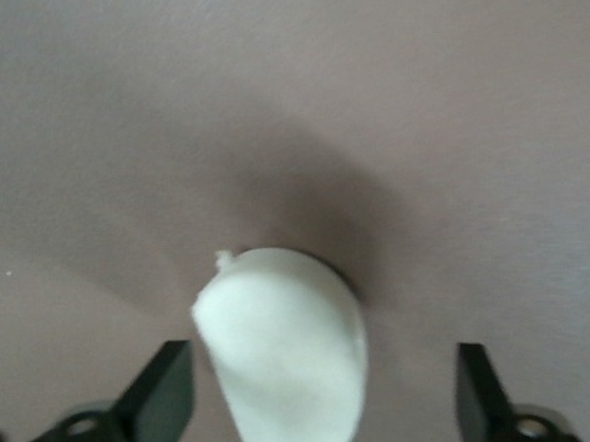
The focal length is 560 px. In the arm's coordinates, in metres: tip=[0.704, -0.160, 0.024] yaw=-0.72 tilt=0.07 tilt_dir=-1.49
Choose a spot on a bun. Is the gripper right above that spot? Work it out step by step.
Bun: pixel (284, 358)
Spot straight below the gripper: (322, 384)
Error right in the picture ~ -0.011 m
Error up in the picture ~ 0.011 m
Picture right, in the arm's axes = (cos(yaw), sin(yaw)) = (cos(-0.72), sin(-0.72)) = (0.752, -0.659)
Picture up, in the arm's axes = (-sin(yaw), cos(yaw)) = (0.659, 0.752)
Move = error right * picture right + error up * picture up = -0.011 * (0.752, -0.659) + 0.011 * (0.659, 0.752) = (-0.001, 0.016) m
Target = tip + move = (0.704, -0.160) + (-0.001, 0.016) = (0.703, -0.144) m
Length of the move = sqrt((-0.001)**2 + 0.016**2) = 0.016 m
Lined up (within 0.02 m)? 0.016 < 0.02, so yes
